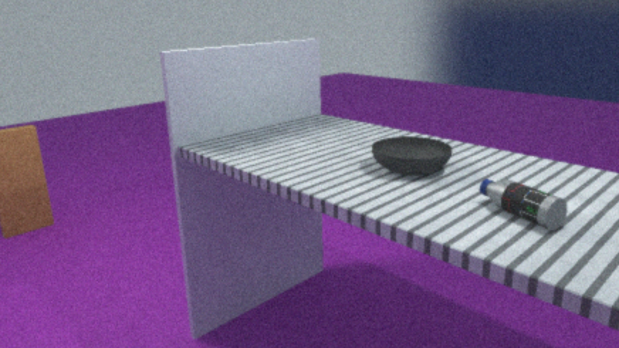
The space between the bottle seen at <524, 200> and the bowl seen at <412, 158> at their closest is 4.9 in.
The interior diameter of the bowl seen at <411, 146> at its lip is 6.6 in.
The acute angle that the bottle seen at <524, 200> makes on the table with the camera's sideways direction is 61°.
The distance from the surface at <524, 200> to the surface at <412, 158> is 14.1 in.
